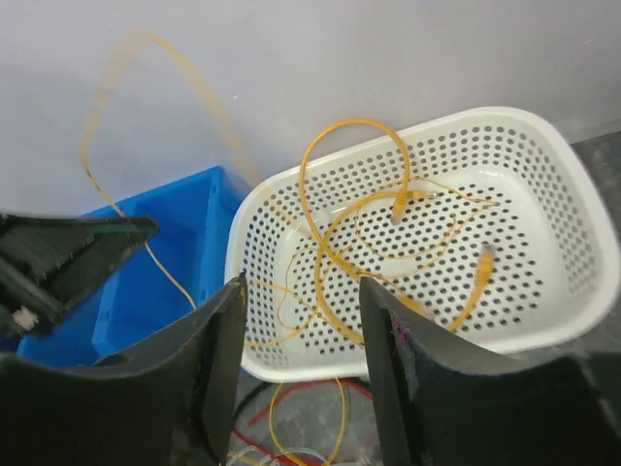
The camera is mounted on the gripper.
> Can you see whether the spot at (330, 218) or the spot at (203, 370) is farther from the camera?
spot at (330, 218)
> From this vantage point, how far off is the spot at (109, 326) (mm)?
440
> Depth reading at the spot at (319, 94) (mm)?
389
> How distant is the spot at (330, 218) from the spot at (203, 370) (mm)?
425
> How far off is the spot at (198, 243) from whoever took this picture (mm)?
590
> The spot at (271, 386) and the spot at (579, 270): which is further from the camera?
spot at (271, 386)
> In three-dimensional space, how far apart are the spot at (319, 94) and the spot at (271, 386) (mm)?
330
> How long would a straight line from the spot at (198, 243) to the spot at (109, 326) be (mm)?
187
